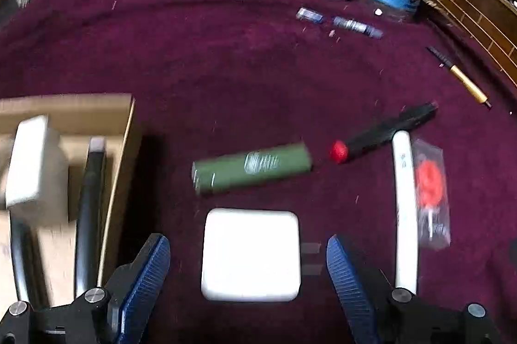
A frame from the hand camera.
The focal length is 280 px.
Carrying the black marker at column 383, row 132 to the green lighter at column 250, row 168 means a horizontal move to the left in the frame.
Horizontal move in the image needed to bring the open cardboard box at column 126, row 149 to the green lighter at column 250, row 168: right.
Carrying the green lighter at column 250, row 168 to the red lollipop at column 431, row 191 means a horizontal move to the right in the frame.
Going from the red lollipop at column 431, row 191 to the white pen at column 404, row 205 in camera left/right, up/down and forward/back terms: 3.2 centimetres to the left, 0.8 centimetres down and 0.9 centimetres back.
To reach the white charger block at column 249, row 255, the red lollipop at column 431, row 191 would have to move horizontally in the image, toward the left.
Pushing the white charger block at column 249, row 255 to the black marker at column 383, row 132 moves it, in depth from the camera, farther
Along the image's vertical axis, the white charger block at column 249, row 255 is displaced from the green lighter at column 250, row 168 in this direction: down.
Vertical direction in the photo, the black marker at column 383, row 132 to the white pen at column 404, row 205: down.
